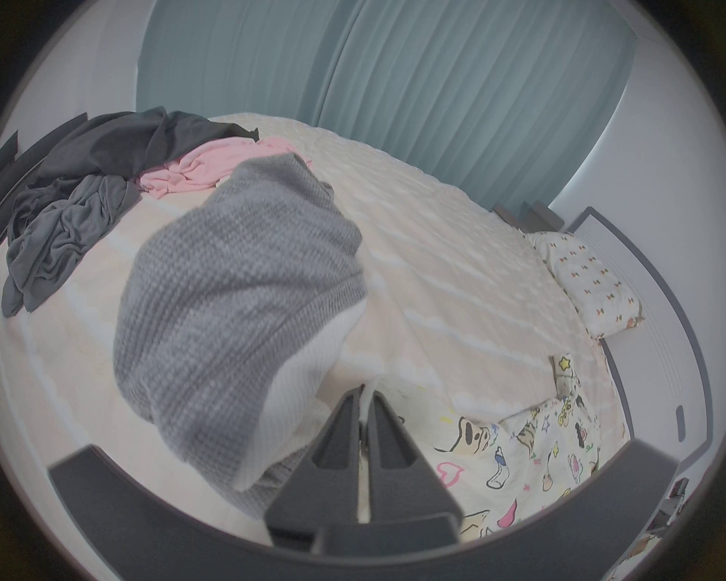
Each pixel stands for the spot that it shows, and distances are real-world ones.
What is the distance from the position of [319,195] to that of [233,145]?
0.21 metres

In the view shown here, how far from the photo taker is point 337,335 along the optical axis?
0.422ft

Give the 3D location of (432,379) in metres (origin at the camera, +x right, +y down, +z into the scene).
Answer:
(0.058, 0.073, 0.147)

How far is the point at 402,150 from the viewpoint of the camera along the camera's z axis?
1017 millimetres

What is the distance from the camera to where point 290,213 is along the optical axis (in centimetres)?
11.7

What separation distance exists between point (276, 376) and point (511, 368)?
0.864 feet

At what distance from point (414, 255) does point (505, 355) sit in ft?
0.62

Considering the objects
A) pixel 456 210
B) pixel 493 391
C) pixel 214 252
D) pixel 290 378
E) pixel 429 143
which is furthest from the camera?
pixel 429 143

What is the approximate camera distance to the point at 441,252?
321 mm

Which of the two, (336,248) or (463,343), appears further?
(463,343)

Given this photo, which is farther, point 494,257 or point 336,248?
point 494,257

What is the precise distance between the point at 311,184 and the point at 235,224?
0.11 metres

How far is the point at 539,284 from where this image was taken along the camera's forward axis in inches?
18.74

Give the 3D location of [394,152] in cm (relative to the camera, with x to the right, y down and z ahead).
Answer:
(19.6, -83.7, 103.3)

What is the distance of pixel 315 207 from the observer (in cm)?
14.5

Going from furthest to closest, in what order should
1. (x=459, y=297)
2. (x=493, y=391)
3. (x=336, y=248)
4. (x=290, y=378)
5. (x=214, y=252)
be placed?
1. (x=459, y=297)
2. (x=493, y=391)
3. (x=336, y=248)
4. (x=290, y=378)
5. (x=214, y=252)

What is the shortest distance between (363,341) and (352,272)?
0.06 metres

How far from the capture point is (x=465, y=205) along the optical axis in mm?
699

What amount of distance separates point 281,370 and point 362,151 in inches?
32.04

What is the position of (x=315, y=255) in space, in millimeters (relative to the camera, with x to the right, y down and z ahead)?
(-26, -20, 108)

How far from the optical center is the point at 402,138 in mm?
966

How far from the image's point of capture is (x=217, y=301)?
0.220ft

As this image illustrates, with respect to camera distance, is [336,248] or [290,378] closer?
[290,378]
